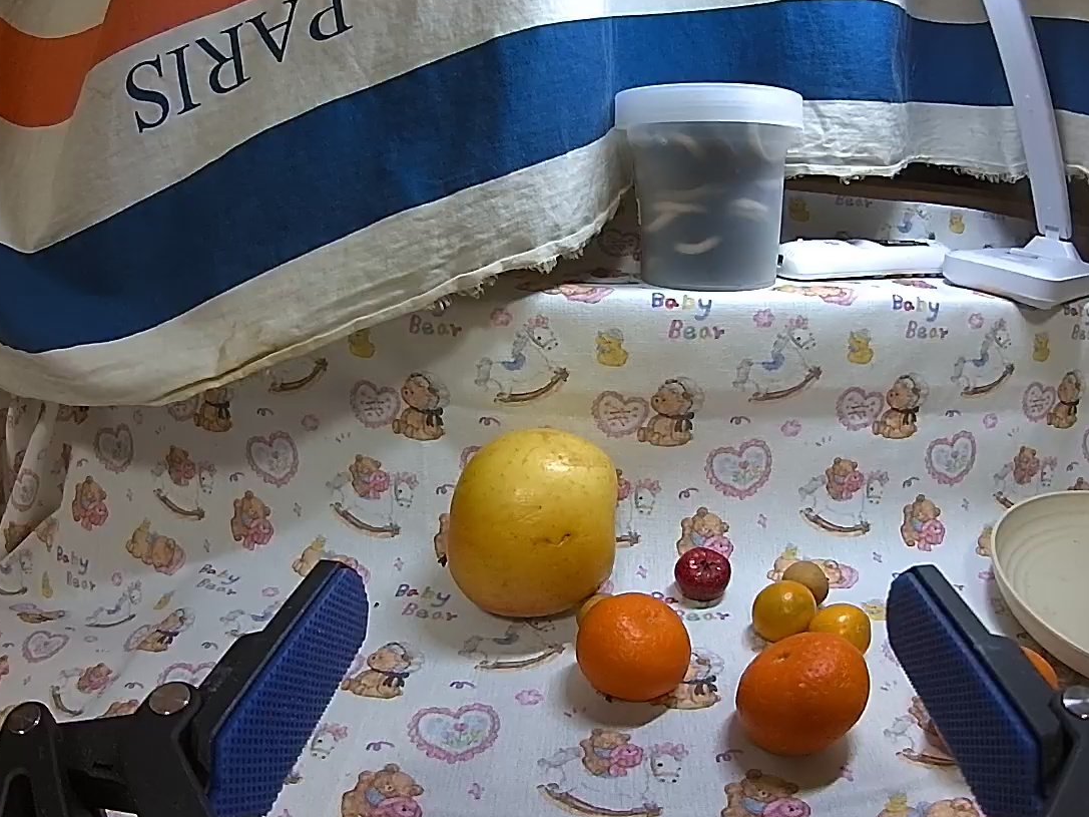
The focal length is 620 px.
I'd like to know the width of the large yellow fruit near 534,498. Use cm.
7.1 cm
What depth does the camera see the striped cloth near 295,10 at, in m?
0.224 m
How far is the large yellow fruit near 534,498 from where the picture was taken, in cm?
24.6 cm
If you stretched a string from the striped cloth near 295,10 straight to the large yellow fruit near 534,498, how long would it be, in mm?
258 mm
